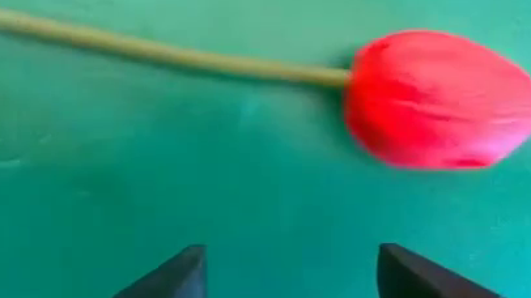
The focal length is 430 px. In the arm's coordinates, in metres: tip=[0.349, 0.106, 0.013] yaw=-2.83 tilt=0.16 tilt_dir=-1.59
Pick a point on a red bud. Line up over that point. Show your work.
Red bud: pixel (444, 98)
Where the gripper would land: (288, 230)
Error right in the picture ≈ 0.038 m
Error up in the picture ≈ 0.040 m
Picture right, in the arm's axes = (cos(yaw), sin(yaw)) = (cos(-2.83), sin(-2.83)) = (-0.952, -0.307)
Picture up, in the arm's axes = (-sin(yaw), cos(yaw)) = (0.307, -0.952)
Move = error right × picture right + error up × picture up = 0.038 × (-0.952, -0.307) + 0.040 × (0.307, -0.952) = (-0.024, -0.050) m
New position = tip + move = (0.349, 0.106) + (-0.024, -0.050) = (0.325, 0.056) m
Distance to move = √((-0.024)² + (-0.050)²) = 0.055 m
Already lined up (within 0.02 m)? 0.055 ≥ 0.02, so no
